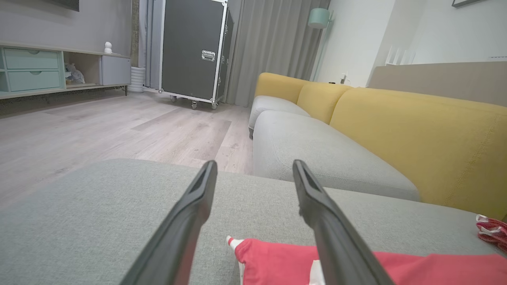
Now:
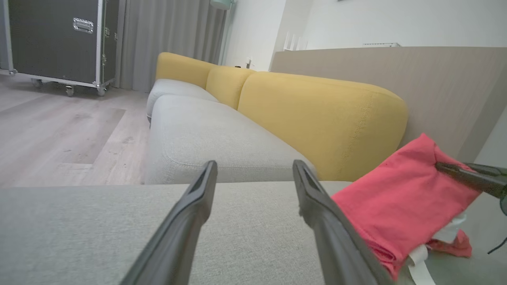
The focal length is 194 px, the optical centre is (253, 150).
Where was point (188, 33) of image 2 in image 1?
[284, 53]
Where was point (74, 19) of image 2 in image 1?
[203, 51]
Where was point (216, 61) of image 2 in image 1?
[308, 78]
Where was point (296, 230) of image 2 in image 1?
[400, 231]
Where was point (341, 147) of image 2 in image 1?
[453, 172]
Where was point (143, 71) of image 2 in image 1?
[244, 89]
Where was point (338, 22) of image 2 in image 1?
[455, 32]
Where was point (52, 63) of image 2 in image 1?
[185, 85]
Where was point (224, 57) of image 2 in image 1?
[317, 73]
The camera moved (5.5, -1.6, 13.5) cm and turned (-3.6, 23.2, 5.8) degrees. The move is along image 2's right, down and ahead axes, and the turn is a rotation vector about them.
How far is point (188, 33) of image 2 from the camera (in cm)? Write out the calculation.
Match in image 1: (284, 53)
Lens distortion: small
Corrected for the turn = (284, 53) rotated by (3.6, -23.2, -5.8) degrees = (192, 35)
Disparity in x = 192 − 188 = 4 px, too small to triangulate
Depth by eye ≈ 302.8 cm
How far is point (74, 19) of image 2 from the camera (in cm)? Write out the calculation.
Match in image 1: (203, 51)
Lens distortion: too large to triangulate
Depth by eye ≈ 166.4 cm
